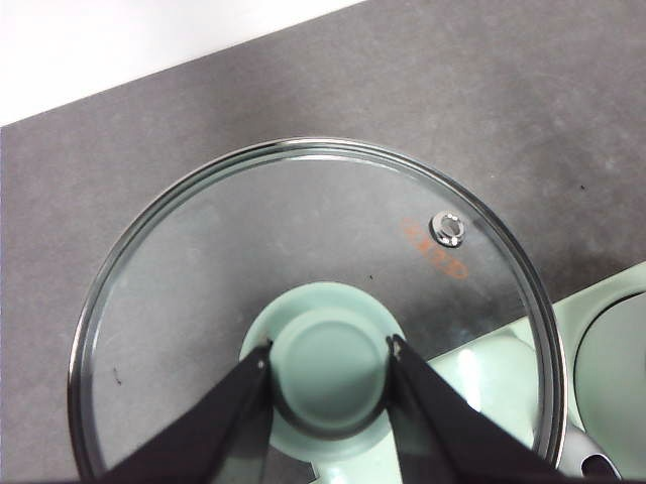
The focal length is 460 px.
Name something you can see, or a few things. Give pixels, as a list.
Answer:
- glass lid (314, 304)

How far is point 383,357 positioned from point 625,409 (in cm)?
24.7

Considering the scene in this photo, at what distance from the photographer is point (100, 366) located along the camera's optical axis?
0.148 m

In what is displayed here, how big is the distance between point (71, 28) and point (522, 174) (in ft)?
1.479

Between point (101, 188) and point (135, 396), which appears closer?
point (135, 396)

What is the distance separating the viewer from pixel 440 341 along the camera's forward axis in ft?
1.270

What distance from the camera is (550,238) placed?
42.6 centimetres

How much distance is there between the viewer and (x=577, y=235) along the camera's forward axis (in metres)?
0.427

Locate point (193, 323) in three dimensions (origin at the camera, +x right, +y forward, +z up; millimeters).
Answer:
(-118, 396, -70)

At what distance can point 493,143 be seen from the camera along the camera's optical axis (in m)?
0.457

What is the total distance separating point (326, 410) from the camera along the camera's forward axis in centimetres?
10.1

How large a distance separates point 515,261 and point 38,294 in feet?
1.330

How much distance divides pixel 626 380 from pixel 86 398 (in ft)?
0.944

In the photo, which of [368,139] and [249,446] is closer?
[249,446]

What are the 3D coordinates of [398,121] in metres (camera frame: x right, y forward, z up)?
(0.069, 0.465, 0.123)

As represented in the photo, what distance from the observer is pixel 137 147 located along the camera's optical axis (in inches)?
17.78

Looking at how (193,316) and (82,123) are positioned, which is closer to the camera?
(193,316)

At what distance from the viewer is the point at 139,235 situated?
0.497ft
